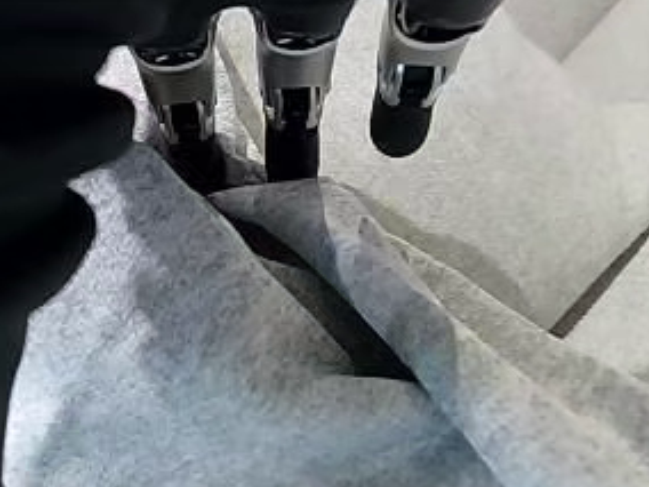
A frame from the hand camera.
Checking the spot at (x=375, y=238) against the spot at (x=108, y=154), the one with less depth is the spot at (x=108, y=154).
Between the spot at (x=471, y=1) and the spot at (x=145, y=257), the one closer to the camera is the spot at (x=471, y=1).
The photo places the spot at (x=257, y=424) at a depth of 112 mm.
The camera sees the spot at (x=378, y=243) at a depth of 128 mm.
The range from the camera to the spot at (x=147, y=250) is 114 mm.
